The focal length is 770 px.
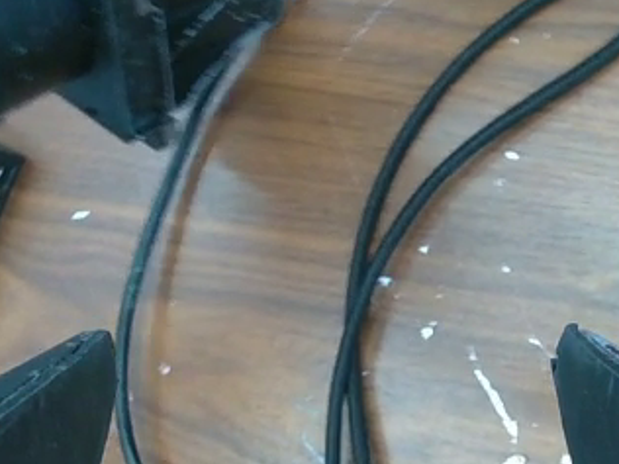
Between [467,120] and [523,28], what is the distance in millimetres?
40

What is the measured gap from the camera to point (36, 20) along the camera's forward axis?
211 mm

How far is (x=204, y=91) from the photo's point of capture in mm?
343

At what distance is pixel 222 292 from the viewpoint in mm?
328

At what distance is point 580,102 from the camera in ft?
0.91

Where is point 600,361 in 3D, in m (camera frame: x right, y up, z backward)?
(0.049, -0.022, -0.127)

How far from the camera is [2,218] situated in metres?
0.38

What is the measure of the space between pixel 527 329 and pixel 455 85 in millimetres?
98

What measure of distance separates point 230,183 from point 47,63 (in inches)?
4.83

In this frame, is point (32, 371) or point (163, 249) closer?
point (32, 371)

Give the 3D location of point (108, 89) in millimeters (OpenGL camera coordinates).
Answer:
(-62, 44, -242)

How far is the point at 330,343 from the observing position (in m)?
0.30

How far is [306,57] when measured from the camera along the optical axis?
0.33 metres

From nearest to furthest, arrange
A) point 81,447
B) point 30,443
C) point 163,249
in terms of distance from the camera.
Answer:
point 30,443 → point 81,447 → point 163,249

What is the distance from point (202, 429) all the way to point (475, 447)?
0.12 m

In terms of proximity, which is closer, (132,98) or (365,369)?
(132,98)

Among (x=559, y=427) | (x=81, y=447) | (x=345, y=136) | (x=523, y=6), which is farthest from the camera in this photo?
(x=345, y=136)

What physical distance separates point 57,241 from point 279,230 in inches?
4.54

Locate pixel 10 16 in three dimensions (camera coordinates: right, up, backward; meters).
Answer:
(-0.079, 0.057, -0.206)

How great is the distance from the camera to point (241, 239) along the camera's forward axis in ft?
1.07

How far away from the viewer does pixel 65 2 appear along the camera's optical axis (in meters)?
0.22

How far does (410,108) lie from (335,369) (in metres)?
0.11

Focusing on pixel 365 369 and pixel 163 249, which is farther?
pixel 163 249
